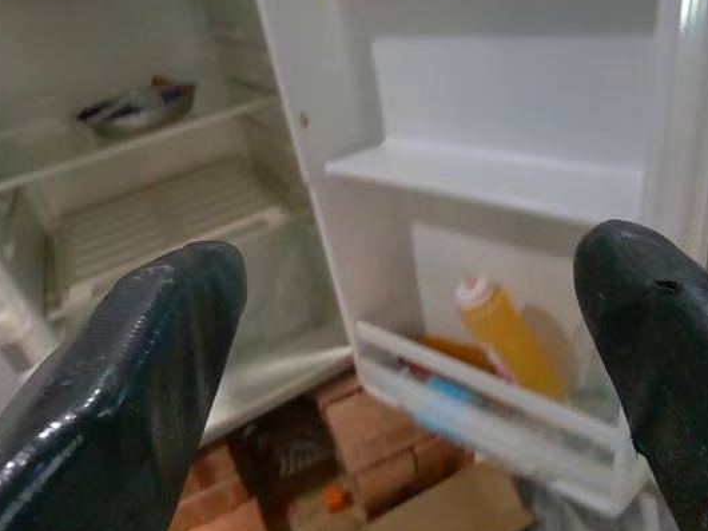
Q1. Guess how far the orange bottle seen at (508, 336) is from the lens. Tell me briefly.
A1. The orange bottle seen at (508, 336) has a depth from the camera of 54.0 cm.

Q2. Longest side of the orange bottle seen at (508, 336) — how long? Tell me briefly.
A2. The estimate for the length of the orange bottle seen at (508, 336) is 15.4 cm.

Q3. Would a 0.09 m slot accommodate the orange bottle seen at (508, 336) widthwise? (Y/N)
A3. Y

